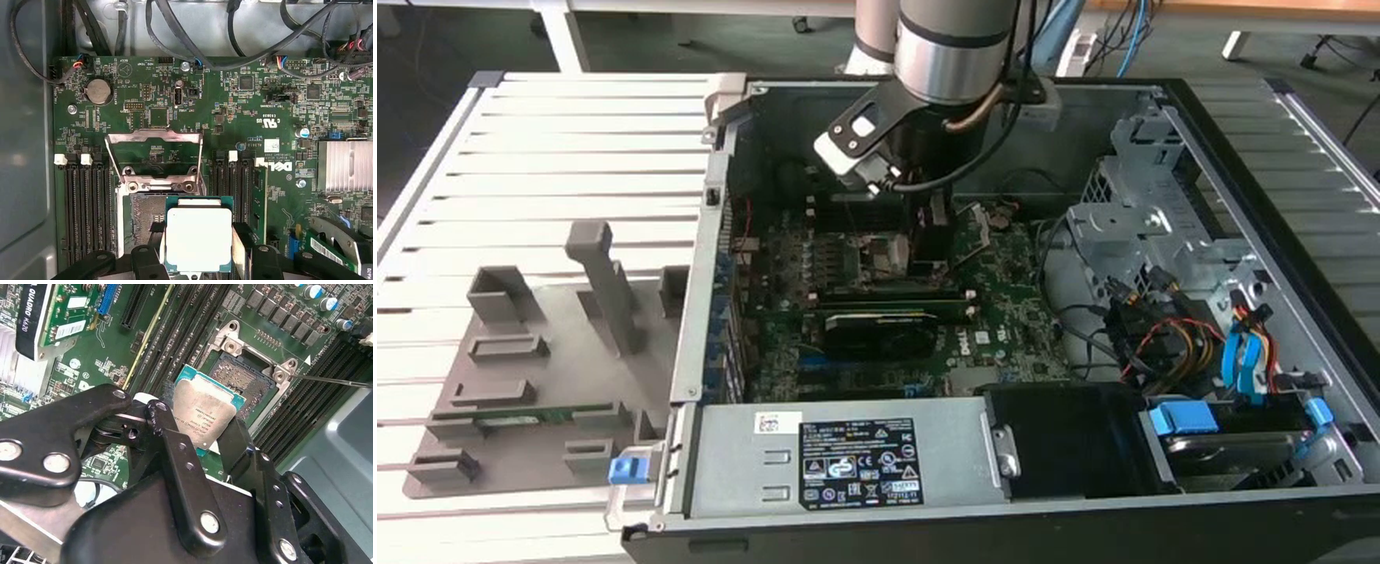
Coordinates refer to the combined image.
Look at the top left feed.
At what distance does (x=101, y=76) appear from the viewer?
194 millimetres

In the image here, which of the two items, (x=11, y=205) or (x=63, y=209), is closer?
(x=11, y=205)

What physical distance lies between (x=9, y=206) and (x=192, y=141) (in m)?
0.137

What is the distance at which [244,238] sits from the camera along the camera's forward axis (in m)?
0.121

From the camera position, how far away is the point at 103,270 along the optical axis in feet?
0.306

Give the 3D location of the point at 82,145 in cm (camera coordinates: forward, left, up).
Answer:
(19.7, 8.9, -0.2)

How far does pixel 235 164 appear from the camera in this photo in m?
0.192

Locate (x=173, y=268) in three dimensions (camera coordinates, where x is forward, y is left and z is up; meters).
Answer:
(0.148, 0.009, -0.081)

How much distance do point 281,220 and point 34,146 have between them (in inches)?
8.42

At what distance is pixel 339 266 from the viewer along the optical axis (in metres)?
0.095

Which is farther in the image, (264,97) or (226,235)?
(264,97)

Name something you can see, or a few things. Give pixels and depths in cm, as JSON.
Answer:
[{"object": "silver finned heatsink", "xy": [347, 166], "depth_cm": 19.1}, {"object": "green board", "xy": [233, 116], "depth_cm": 19.9}, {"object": "round coin battery", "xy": [97, 90], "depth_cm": 18.9}, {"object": "open socket", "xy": [143, 224], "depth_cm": 19.6}]

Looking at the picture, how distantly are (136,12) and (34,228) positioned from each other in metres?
0.198

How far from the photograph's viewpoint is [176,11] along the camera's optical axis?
206mm

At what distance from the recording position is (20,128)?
0.524 feet

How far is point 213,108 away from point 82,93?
111mm

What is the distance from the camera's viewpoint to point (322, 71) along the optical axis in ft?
0.654

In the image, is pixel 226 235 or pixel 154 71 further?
pixel 154 71
